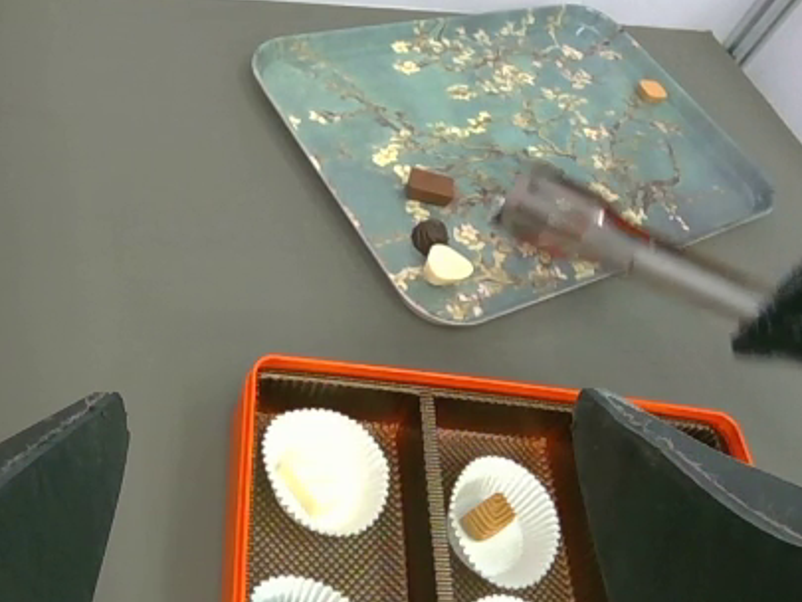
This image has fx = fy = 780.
Prompt: Where should a robot be, left or right of the orange box located at column 721, row 428, to pull it away from the side edge of the picture it's nearest?
Response: left

Prompt: Suppose the image is cut down the middle and the two halves trade places. Would the part of the orange box located at column 721, row 428 then sit in the left-hand half?
Response: yes

